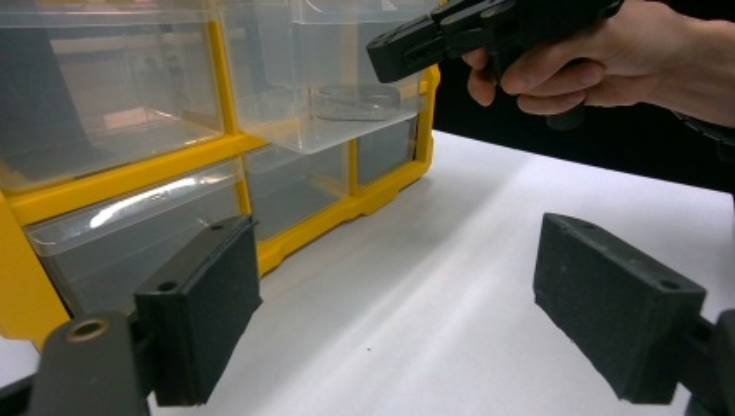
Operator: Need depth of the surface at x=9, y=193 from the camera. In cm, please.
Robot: 16.8 centimetres.
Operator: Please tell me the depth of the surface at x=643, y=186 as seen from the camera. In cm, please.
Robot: 46.4 centimetres.
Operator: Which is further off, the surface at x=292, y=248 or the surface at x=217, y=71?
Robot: The surface at x=292, y=248.
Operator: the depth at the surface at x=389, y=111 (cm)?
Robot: 26.4 centimetres.
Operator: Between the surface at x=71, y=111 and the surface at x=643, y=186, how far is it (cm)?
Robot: 56.3 centimetres.
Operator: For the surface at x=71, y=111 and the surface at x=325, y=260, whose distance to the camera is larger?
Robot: The surface at x=325, y=260.
